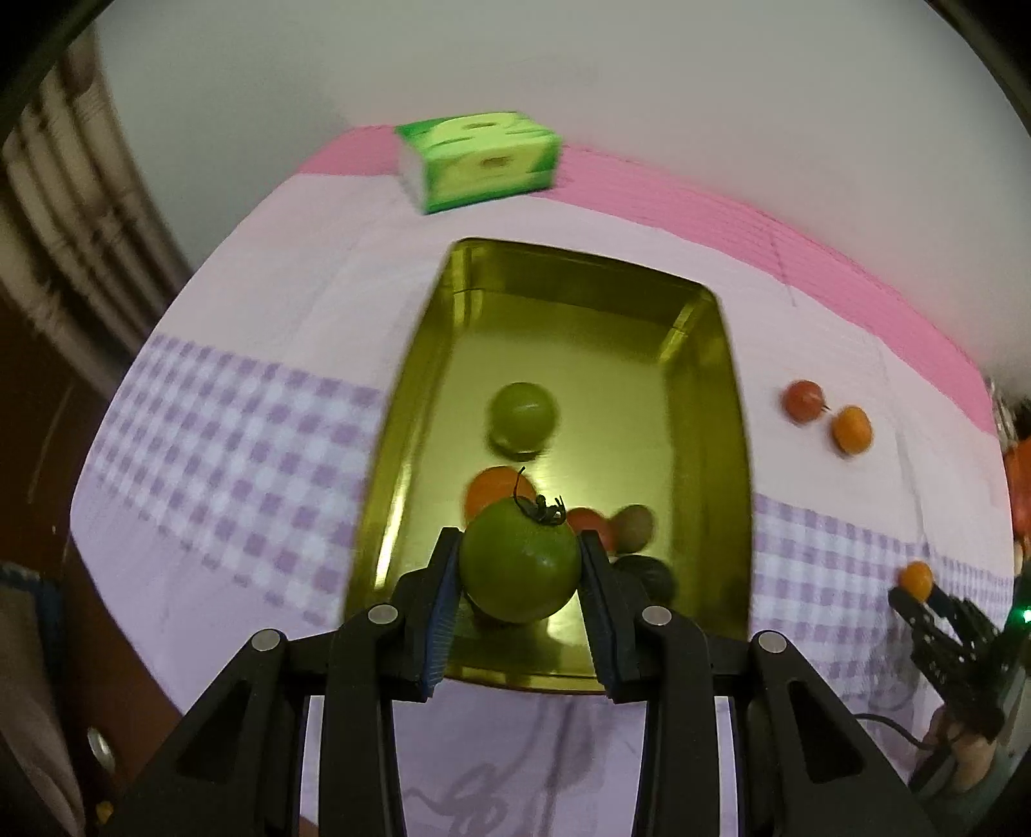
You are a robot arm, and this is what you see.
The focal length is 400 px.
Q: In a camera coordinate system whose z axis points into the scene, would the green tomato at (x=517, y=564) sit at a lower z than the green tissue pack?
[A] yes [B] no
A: A
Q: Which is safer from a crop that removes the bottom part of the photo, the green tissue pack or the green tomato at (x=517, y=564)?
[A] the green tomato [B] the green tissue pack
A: B
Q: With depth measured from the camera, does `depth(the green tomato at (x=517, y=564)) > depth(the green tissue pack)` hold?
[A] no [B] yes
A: A
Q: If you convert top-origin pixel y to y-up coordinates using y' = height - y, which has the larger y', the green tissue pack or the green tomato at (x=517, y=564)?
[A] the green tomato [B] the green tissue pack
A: B
